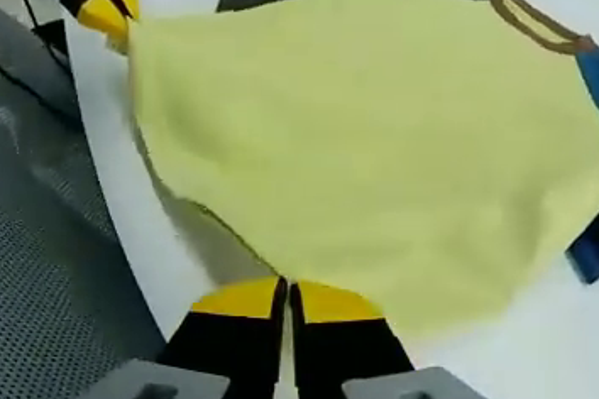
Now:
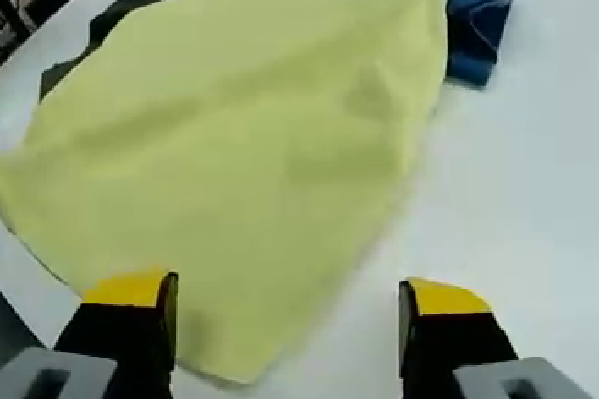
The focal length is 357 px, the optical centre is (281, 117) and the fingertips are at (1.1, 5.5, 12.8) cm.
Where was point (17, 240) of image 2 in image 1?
[134, 132]
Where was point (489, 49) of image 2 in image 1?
out of view
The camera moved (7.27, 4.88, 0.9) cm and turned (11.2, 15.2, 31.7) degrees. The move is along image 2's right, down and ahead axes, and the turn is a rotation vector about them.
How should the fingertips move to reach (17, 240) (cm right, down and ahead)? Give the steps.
Same point in image 1: (134, 132)
Lens distortion: too large to triangulate
Estimated depth ≈ 19.5 cm
Right of the camera ≈ -19.2 cm
Down from the camera ≈ 9.0 cm
From the fingertips = (right, down, depth) − fingertips = (-19.2, 9.0, 19.5) − (1.1, 5.5, 12.8) = (-20.3, 3.5, 6.7) cm
Would closing now pinch that exact spot? no
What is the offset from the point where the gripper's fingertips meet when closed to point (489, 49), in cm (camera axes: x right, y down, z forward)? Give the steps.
Same point in image 1: out of view, so can't triangulate
Estimated depth ≈ 18.1 cm
Right of the camera ≈ 12.2 cm
Down from the camera ≈ -4.0 cm
From the fingertips = (right, down, depth) − fingertips = (12.2, -4.0, 18.1) − (1.1, 5.5, 12.8) = (11.1, -9.5, 5.3) cm
Would closing now pinch that exact spot? no
